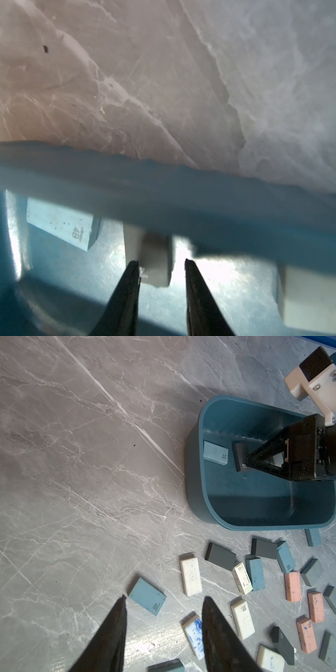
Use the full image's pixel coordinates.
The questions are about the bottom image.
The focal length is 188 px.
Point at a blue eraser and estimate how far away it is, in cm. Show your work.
Position in the image: (147, 597)
Opposite edges: (134, 586), (161, 606)
Apparent span = sqrt((161 - 134)**2 + (606 - 586)**2) = 34 px
Real span ~ 4.3 cm
Depth = focal length * real span / apparent span = 188 * 4.3 / 34 = 23.8 cm
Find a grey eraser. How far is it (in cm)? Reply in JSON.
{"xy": [239, 456], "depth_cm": 30.8}
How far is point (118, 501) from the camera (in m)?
0.245
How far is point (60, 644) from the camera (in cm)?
20.5
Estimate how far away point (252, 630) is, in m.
0.277
